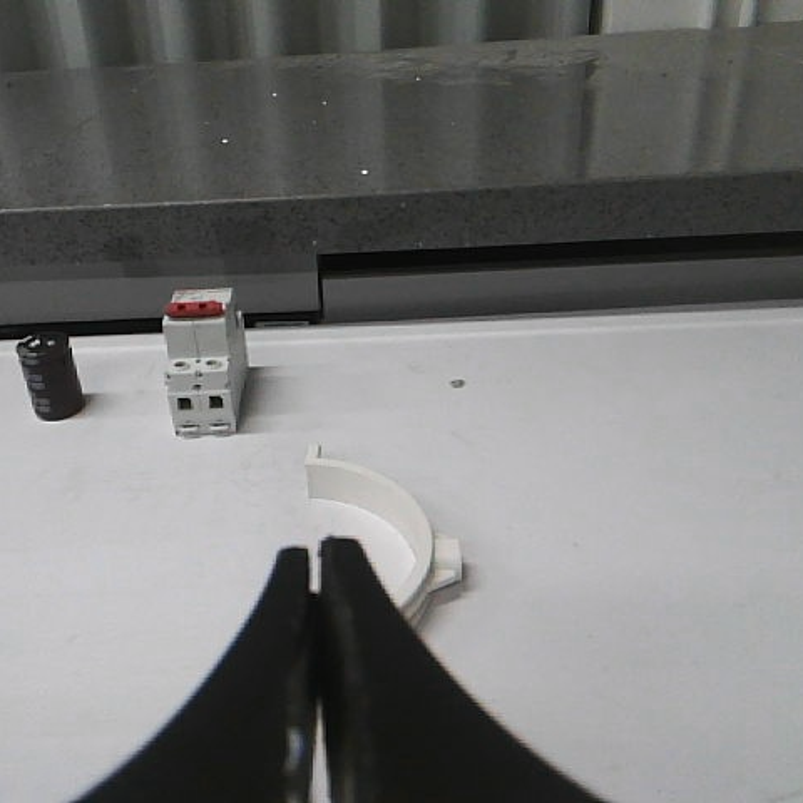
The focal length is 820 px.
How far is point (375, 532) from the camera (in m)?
0.389
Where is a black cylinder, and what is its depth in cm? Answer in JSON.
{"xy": [44, 352], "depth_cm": 46.8}
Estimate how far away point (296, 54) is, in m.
1.099
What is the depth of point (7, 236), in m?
0.546
